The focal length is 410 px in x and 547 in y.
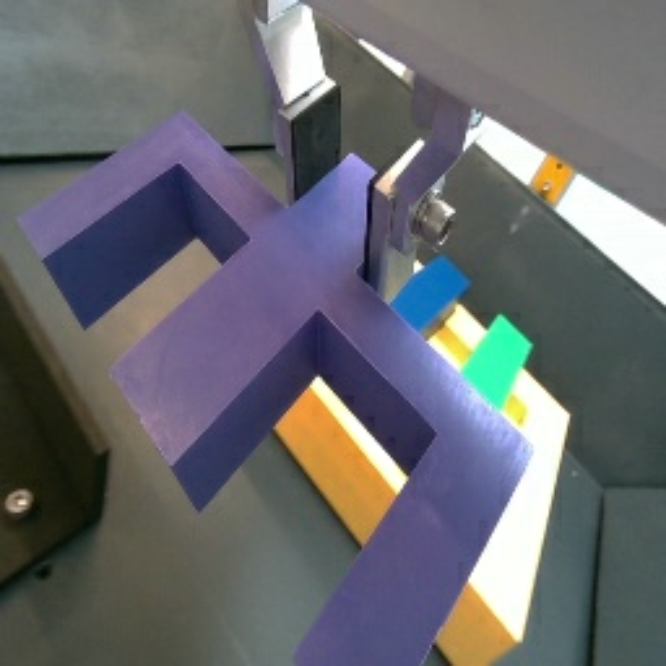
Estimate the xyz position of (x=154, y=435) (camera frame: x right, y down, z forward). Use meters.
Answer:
(-0.043, 0.020, 0.102)

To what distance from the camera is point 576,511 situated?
0.407 meters

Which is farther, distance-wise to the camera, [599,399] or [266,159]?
[266,159]

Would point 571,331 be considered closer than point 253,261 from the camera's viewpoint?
No

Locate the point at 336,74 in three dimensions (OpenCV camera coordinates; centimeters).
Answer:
(1.5, -26.6, 55.4)

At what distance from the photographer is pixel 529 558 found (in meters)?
0.263

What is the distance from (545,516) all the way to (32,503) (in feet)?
1.058

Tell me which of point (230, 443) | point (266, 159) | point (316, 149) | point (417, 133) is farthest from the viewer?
point (266, 159)

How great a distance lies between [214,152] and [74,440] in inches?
5.39

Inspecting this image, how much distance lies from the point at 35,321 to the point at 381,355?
0.201 metres

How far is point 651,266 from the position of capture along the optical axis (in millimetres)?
444

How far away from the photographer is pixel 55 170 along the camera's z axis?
0.371 metres

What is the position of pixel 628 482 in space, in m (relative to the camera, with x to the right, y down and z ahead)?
(0.328, 0.122, 0.435)

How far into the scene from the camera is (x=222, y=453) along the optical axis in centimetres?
11.6

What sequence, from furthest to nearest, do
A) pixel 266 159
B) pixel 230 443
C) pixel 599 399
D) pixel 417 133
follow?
pixel 266 159 → pixel 417 133 → pixel 599 399 → pixel 230 443

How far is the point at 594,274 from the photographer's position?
42.7 cm

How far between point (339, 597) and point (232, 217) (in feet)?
0.307

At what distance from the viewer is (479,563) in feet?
0.798

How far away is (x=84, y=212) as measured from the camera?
0.139m

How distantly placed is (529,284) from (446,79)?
0.453m

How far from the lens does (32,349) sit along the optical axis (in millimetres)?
213

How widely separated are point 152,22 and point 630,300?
0.563 meters
